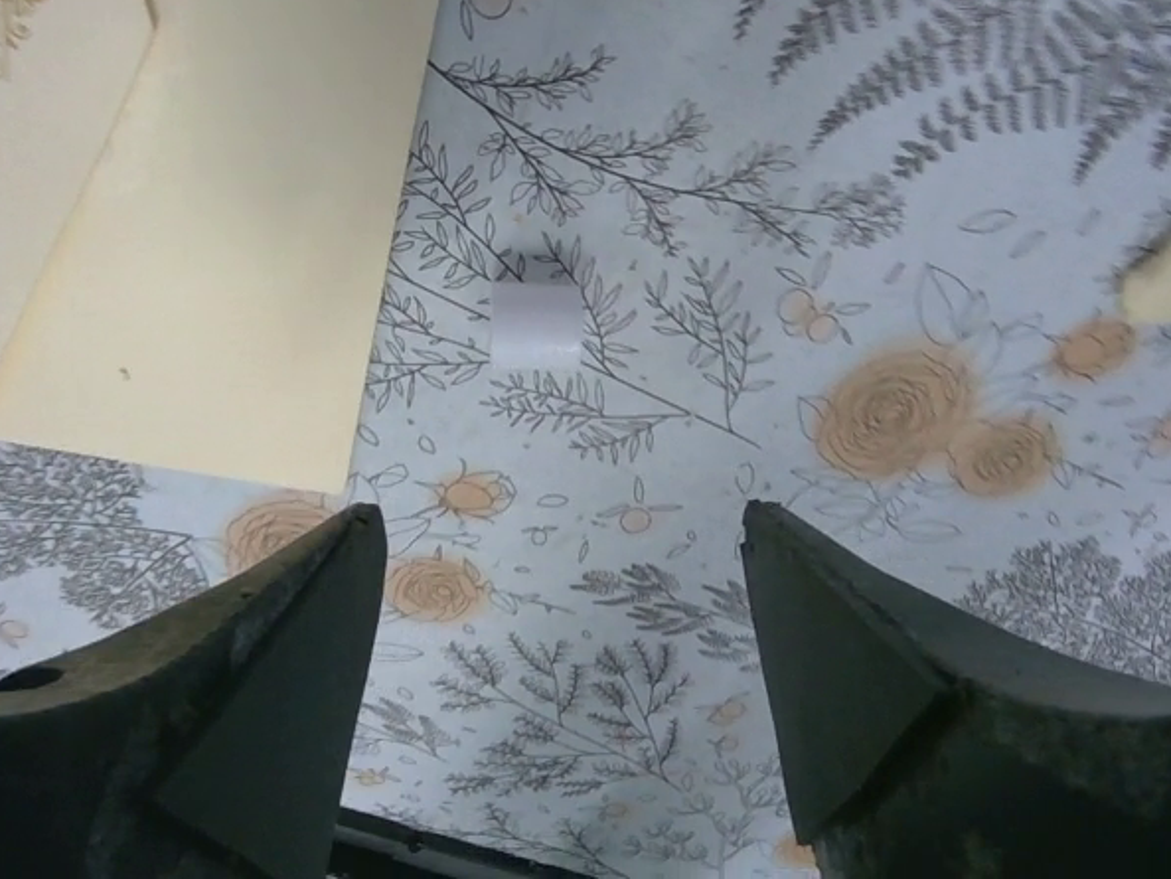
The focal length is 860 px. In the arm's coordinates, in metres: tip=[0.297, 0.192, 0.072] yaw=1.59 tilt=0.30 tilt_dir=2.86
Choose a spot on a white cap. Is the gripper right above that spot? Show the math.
White cap: pixel (532, 313)
Going straight down, the gripper lands at: (539, 340)
Offset right in the image ≈ -0.001 m
Offset up in the image ≈ 0.006 m
Image right, in the arm's axes = (cos(yaw), sin(yaw)) = (cos(1.59), sin(1.59)) = (-0.019, 1.000)
Image up, in the arm's axes = (-sin(yaw), cos(yaw)) = (-1.000, -0.019)
Move = offset right * image right + offset up * image up = -0.001 * (-0.019, 1.000) + 0.006 * (-1.000, -0.019) = (-0.006, -0.001) m
New position = tip + move = (0.297, 0.192) + (-0.006, -0.001) = (0.291, 0.191) m
Distance to move = sqrt((-0.006)^2 + (-0.001)^2) = 0.006 m
Lined up (within 0.02 m)? 0.006 < 0.02, so yes
